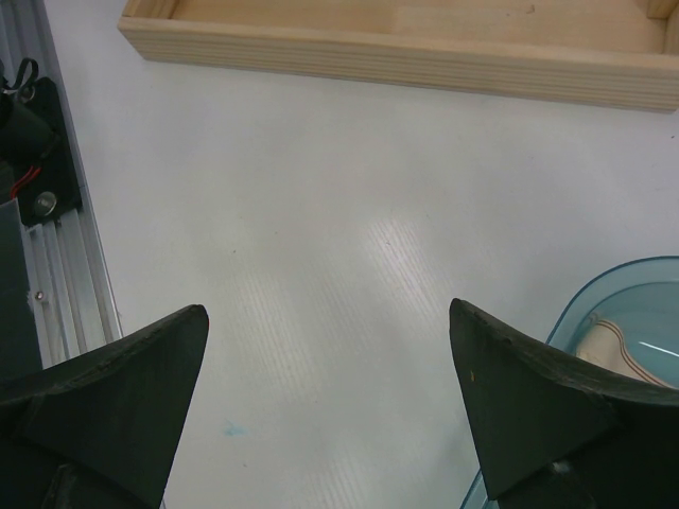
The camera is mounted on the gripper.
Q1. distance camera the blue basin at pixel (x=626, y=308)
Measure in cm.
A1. 27.9cm

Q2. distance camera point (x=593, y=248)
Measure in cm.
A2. 34.7cm

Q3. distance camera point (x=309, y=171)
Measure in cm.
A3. 42.1cm

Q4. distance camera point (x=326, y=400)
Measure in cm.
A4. 35.4cm

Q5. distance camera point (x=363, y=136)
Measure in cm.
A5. 42.1cm

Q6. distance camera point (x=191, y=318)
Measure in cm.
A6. 13.4cm

